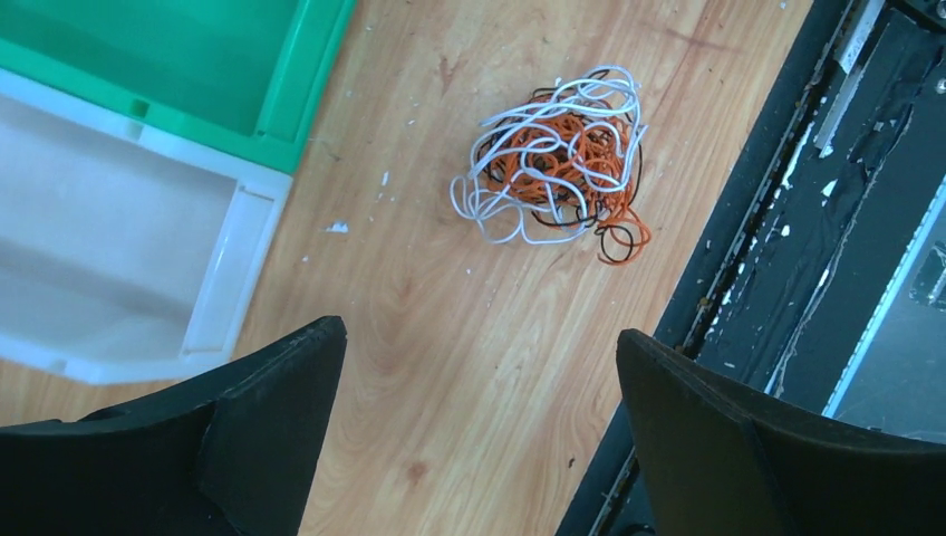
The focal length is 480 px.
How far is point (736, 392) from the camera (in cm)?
9.3
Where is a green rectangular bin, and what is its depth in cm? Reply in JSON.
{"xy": [211, 67], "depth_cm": 27.4}
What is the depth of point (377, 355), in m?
0.316
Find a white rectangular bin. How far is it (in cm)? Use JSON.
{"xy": [140, 214], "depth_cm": 28.1}
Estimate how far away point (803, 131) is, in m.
0.338
